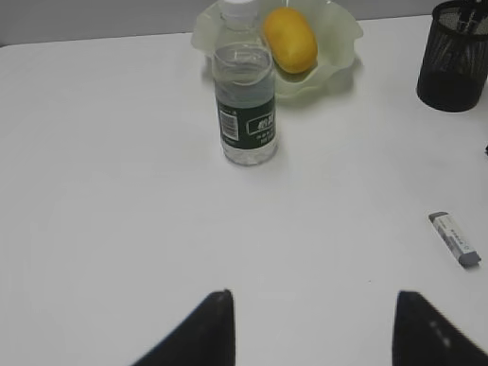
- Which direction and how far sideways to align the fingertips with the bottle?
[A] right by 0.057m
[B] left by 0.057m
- [B] left by 0.057m
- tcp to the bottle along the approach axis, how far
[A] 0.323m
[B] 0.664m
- [A] 0.323m
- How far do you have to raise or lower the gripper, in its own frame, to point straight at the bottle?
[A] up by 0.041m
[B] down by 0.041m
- [A] up by 0.041m
